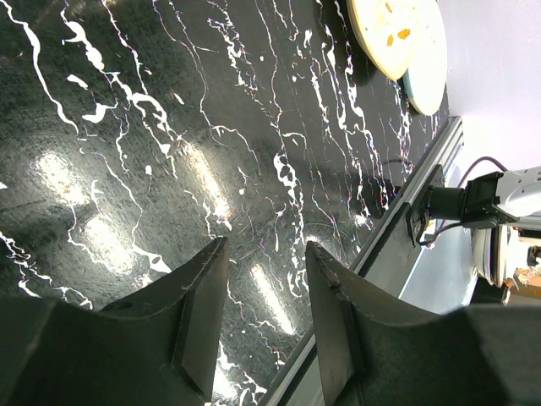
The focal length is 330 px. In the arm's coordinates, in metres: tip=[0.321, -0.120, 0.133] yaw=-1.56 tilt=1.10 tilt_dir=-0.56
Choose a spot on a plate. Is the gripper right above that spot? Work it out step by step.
Plate: at (384, 25)
Going straight down, the gripper lands at: (142, 228)
Gap right in the picture ≈ 0.342 m
Gap up in the picture ≈ 0.271 m
Picture right, in the arm's axes = (cos(yaw), sin(yaw)) = (cos(-1.56), sin(-1.56)) = (0.011, -1.000)
Picture up, in the arm's axes = (-sin(yaw), cos(yaw)) = (1.000, 0.011)
Move = gap right × picture right + gap up × picture up = 0.342 × (0.011, -1.000) + 0.271 × (1.000, 0.011) = (0.275, -0.339) m
New position = tip + move = (0.321, -0.120) + (0.275, -0.339) = (0.596, -0.459) m
Distance to move = √(0.275² + (-0.339)²) = 0.437 m
Lined up (within 0.02 m)? 0.437 ≥ 0.02, so no
